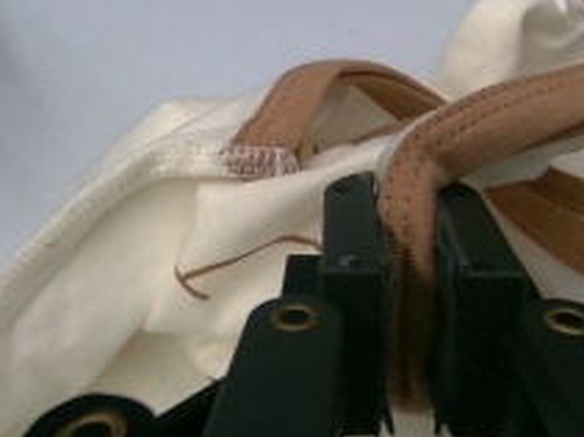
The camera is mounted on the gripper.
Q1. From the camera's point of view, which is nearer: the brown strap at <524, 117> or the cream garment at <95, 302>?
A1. The brown strap.

